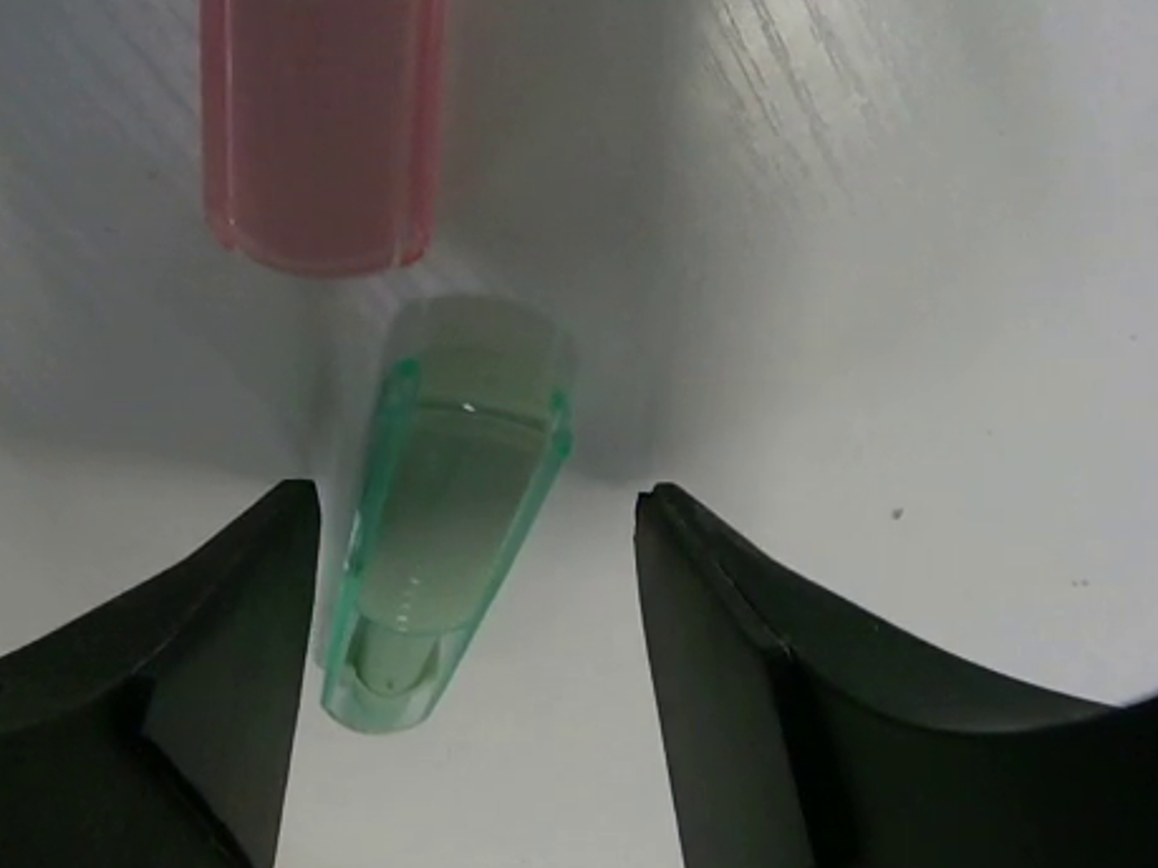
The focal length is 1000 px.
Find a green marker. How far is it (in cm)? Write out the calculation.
Pixel: (470, 415)
Edge pixels: (358, 500), (523, 536)
Size in the image = sqrt((523 - 358)^2 + (536 - 500)^2) = 169 px
Physical size ≈ 2.4 cm
Distance from the camera = focal length * physical size / size in the image = 1000 * 2.4 / 169 = 14.2 cm
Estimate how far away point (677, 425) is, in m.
0.145
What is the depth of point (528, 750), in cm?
19.8
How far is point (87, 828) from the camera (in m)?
0.062
